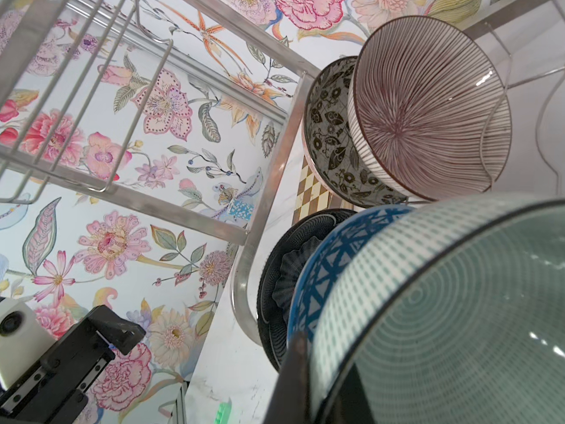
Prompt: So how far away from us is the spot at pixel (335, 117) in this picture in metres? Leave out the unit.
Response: 0.26

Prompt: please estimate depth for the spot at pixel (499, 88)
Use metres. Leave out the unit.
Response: 0.17

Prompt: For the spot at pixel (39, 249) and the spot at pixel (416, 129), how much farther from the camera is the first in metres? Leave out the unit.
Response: 0.52

